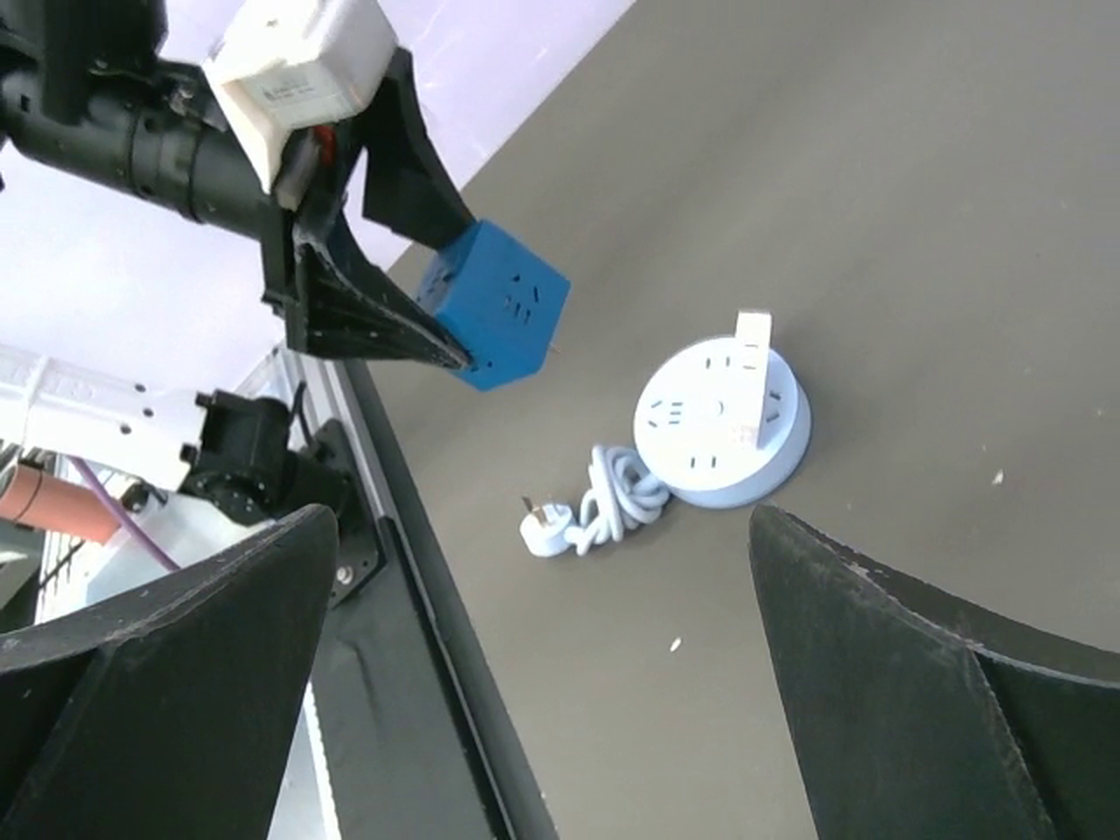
comparing the blue plug block located at (496,296) and the round power strip, the one that's actually smaller is the blue plug block.
Since the blue plug block located at (496,296) won't move, the round power strip must go to the left in the image to meet it.
Toward the blue plug block located at (496,296), the white plug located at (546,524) must move in the image in this vertical direction: up.
the location of the white plug located at (546,524) relative to the round power strip located at (697,403), in camera left/right, up/down, forward/back: 90 mm to the left, 77 mm down and 37 mm forward
